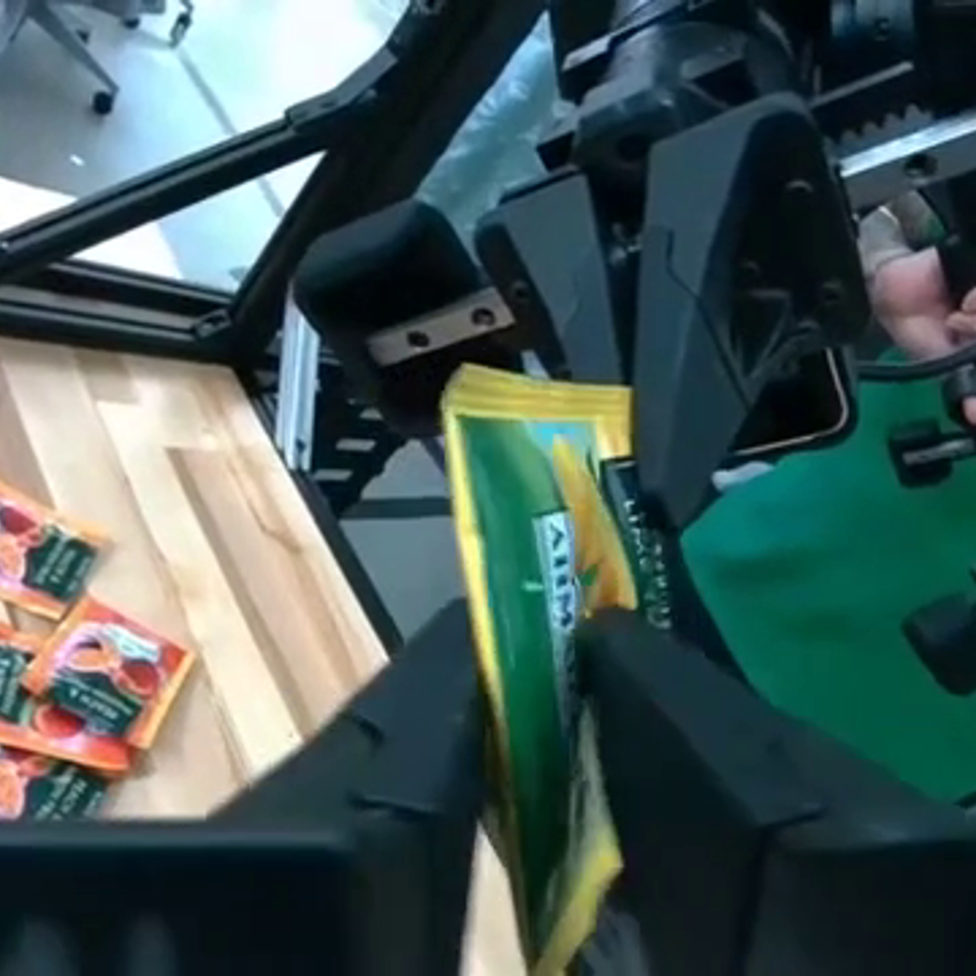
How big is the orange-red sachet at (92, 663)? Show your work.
Real span: about 6.6 cm
Endpoints: (49, 640), (168, 705)
Span in pixels = sqrt((168 - 49)^2 + (705 - 640)^2) = 136 px
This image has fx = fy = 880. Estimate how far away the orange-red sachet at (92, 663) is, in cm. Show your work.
Distance = focal length * real span / span in pixels = 880 * 6.6 / 136 = 42.7 cm
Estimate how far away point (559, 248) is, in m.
0.179
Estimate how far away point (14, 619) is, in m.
0.428
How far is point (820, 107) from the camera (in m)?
0.181
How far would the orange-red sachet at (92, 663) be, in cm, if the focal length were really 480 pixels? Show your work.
Distance = focal length * real span / span in pixels = 480 * 6.6 / 136 = 23.3 cm
